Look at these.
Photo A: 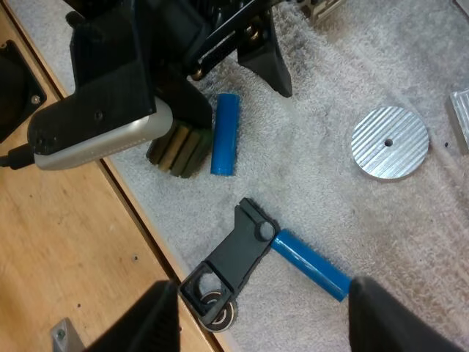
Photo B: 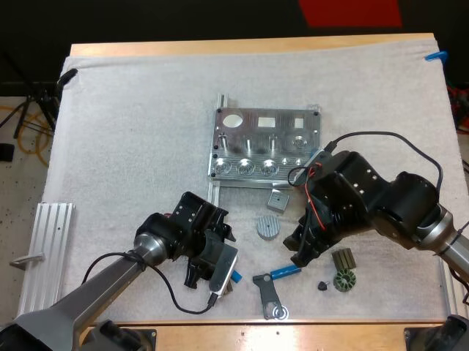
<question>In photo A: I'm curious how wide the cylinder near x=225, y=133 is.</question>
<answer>1.9 cm</answer>
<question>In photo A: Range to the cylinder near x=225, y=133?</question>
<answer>35.1 cm</answer>
